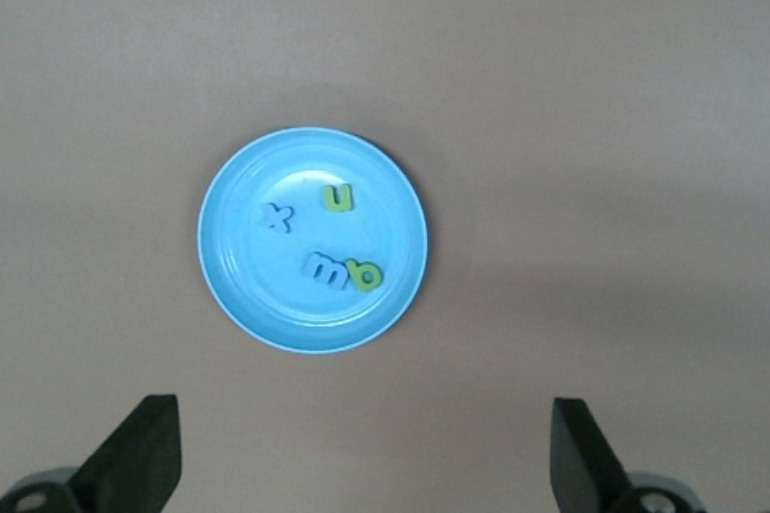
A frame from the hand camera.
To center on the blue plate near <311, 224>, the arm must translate left.
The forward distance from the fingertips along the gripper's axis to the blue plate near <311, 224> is 40.0 cm.
